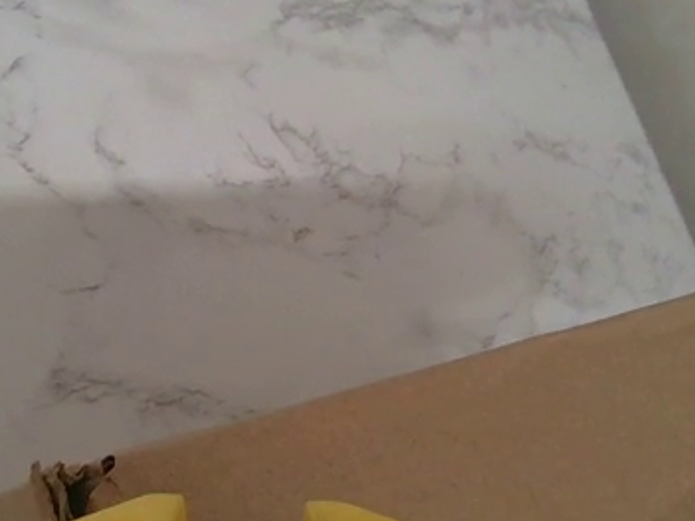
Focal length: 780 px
**How far does the spot at pixel x=404, y=401 lie from the point of view of this shot (millimetres)?**
about 155 mm

**How far does the spot at pixel x=111, y=143 lie from the point of view of this shot (millimetres)?**
about 321 mm

**How far does the spot at pixel x=426, y=20 lie from the point of view of this shot (millimetres)?**
about 528 mm

**How far does the spot at pixel x=266, y=141 lie from the point of view of this shot (millimetres)?**
about 383 mm

**How far does the spot at pixel x=567, y=109 lie from the point of view of this shot (millimetres)?**
about 611 mm

